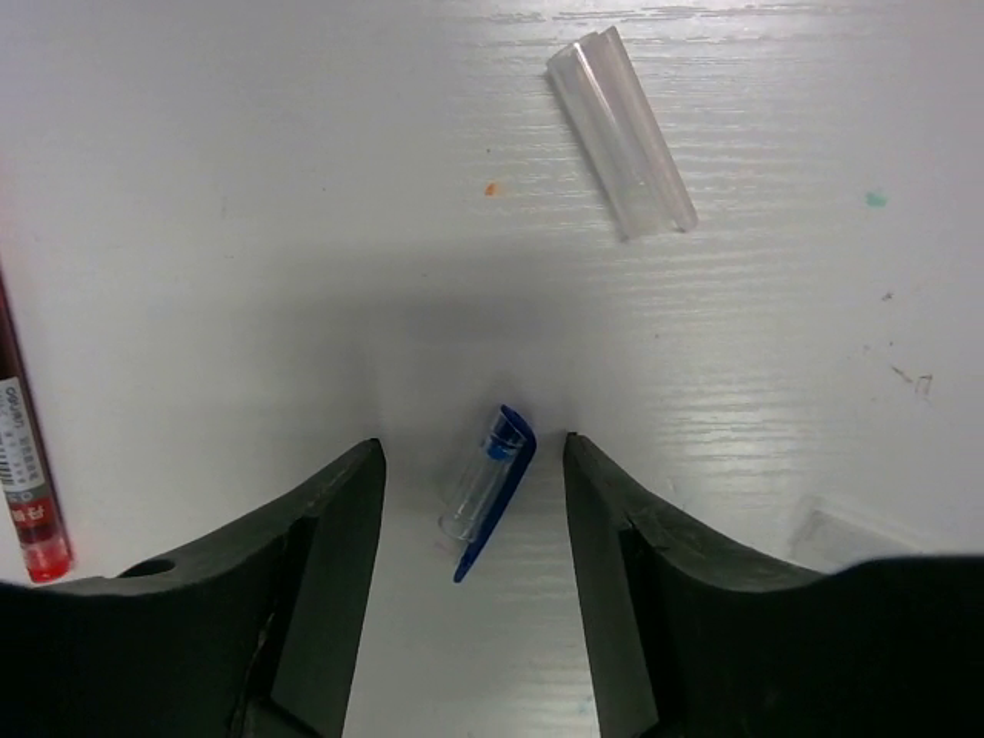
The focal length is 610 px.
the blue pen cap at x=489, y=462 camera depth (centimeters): 15.1
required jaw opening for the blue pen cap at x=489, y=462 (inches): 0.4
